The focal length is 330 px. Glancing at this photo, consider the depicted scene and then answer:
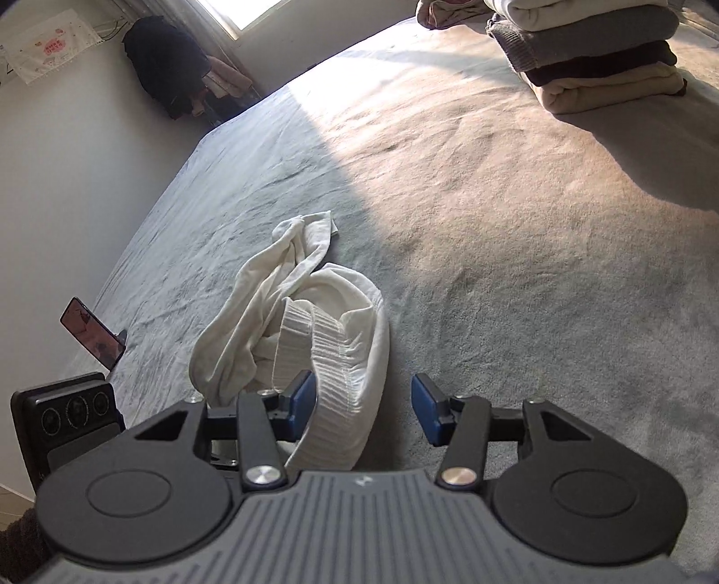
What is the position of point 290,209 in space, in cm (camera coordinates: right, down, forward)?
(-10.1, -12.6, 45.6)

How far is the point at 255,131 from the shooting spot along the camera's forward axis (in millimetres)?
1002

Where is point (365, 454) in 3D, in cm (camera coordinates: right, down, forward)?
(0.3, 9.8, 19.4)

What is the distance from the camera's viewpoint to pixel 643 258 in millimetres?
155

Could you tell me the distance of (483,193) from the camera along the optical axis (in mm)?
268

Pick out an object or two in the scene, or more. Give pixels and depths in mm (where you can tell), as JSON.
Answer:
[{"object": "grey bed", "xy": [517, 270], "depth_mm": 208}, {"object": "garment", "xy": [315, 342]}, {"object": "phone", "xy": [92, 333], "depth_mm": 541}]

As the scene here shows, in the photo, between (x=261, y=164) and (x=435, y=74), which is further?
(x=261, y=164)

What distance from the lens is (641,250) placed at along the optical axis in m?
0.158

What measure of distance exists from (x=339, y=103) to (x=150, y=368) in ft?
2.128

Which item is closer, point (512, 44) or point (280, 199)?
point (512, 44)

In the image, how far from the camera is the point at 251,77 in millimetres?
2234

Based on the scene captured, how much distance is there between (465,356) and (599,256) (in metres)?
0.113

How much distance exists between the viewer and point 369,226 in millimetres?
326

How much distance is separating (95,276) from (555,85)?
2.220 meters

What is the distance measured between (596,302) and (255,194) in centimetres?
56.1

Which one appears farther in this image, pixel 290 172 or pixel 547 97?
pixel 290 172

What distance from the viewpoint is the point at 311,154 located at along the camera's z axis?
0.540 metres

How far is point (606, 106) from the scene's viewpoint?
0.239 m
